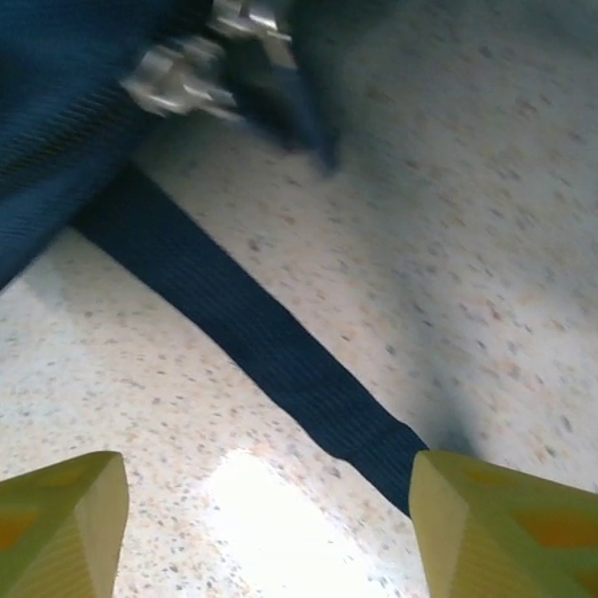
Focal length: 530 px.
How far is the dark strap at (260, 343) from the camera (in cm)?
24.4
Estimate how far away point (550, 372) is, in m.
0.176
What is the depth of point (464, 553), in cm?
7.1
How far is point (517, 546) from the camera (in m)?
0.060
